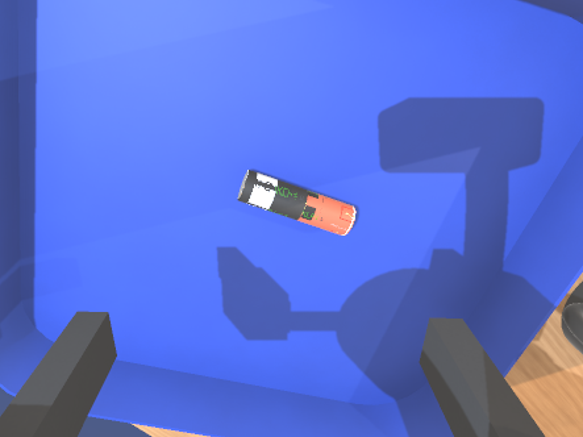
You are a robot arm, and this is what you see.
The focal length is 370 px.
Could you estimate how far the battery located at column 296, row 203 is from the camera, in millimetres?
~203mm
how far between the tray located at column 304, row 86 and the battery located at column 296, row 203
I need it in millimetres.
~62mm
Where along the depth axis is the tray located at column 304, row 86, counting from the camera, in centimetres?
~19.3cm
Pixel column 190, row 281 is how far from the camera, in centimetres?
~24.1cm
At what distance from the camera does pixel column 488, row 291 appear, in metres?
~0.259m
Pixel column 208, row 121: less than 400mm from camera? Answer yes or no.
Yes
